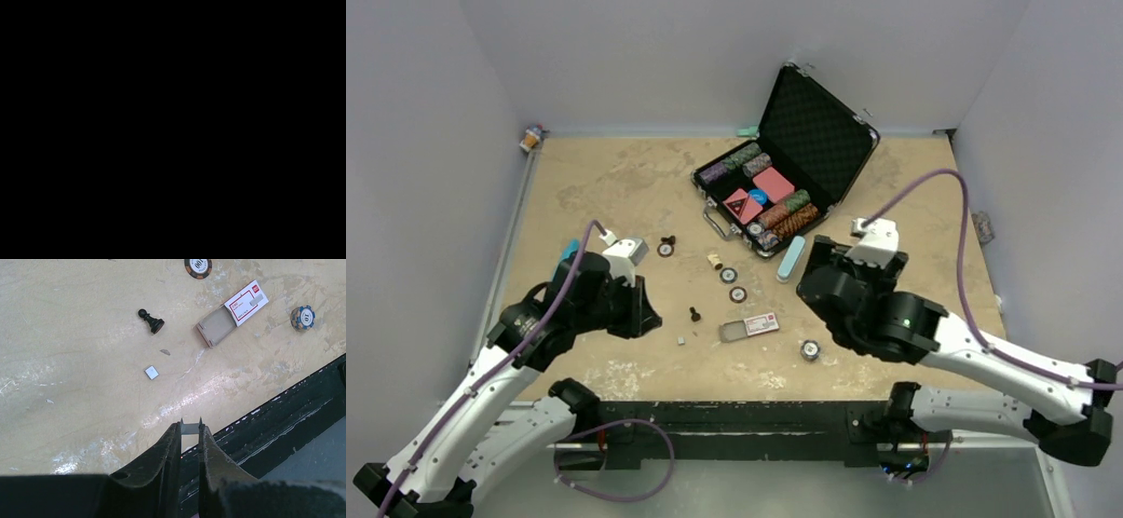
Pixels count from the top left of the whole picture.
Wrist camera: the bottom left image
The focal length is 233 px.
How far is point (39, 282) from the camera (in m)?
0.245
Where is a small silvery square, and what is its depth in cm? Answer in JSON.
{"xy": [151, 372], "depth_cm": 30.0}
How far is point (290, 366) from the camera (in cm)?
40.0
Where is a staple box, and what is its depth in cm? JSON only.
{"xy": [233, 312], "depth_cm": 33.0}
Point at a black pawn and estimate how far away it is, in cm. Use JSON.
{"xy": [151, 320], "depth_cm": 28.6}
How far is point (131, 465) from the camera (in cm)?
8.2
